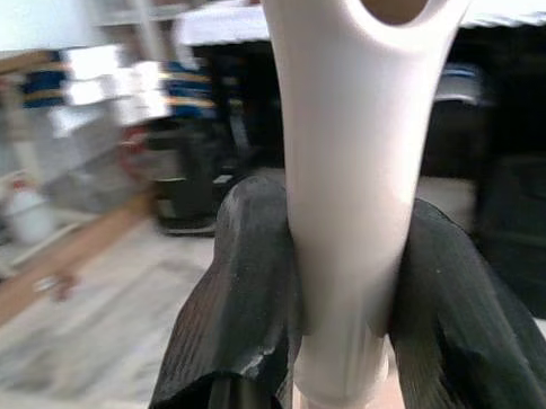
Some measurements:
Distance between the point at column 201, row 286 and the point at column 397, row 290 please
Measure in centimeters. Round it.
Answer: ~3 cm.
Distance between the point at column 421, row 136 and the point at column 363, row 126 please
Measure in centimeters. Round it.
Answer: ~1 cm.
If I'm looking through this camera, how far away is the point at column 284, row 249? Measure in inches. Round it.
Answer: ~3 in.
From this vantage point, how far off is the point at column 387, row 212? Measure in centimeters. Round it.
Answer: ~7 cm.
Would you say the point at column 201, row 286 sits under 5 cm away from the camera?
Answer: No.
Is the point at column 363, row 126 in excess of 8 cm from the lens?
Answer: No.
